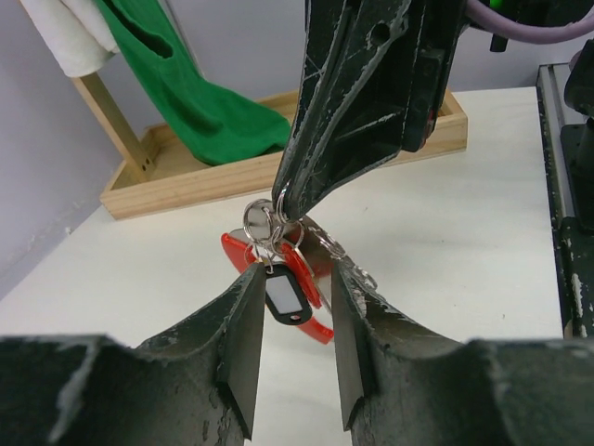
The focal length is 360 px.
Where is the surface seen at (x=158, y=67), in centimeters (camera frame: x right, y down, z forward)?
(-18.4, -19.7, 45.7)

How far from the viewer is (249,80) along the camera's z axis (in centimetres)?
84.2

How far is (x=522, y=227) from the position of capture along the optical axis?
391 mm

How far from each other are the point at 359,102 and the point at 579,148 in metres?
0.374

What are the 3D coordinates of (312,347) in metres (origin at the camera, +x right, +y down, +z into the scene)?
(0.009, 0.120, 0.349)

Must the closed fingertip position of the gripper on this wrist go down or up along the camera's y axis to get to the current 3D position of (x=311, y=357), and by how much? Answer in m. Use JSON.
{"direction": "down", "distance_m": 0.108}

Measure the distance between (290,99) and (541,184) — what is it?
0.449 m

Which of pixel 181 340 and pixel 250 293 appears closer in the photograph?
pixel 181 340

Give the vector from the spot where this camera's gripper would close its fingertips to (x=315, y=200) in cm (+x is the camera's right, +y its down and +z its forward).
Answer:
(0.8, -2.9, 1.0)

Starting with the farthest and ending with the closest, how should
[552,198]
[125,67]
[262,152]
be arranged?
[125,67] > [262,152] > [552,198]

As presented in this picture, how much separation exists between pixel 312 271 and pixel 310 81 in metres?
0.083

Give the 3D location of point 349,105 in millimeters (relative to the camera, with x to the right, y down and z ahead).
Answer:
(19, -47, 147)

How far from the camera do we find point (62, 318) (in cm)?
46.7

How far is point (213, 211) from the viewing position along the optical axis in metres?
0.555

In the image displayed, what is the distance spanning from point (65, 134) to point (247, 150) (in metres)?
0.323

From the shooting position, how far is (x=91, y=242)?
578 millimetres

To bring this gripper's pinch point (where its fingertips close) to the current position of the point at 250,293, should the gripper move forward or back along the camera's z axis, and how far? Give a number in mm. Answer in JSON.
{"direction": "back", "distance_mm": 41}

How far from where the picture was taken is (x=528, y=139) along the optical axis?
0.495 m

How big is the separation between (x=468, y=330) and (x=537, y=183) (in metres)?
0.224

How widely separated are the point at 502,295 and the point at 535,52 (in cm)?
49.9

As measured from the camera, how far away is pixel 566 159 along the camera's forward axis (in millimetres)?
437

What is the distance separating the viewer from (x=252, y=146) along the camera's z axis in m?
0.627

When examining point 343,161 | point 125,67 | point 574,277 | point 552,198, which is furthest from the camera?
point 125,67

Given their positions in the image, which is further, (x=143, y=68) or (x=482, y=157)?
(x=482, y=157)

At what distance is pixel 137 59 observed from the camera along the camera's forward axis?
0.452 m

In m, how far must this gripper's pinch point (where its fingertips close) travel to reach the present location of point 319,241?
0.024
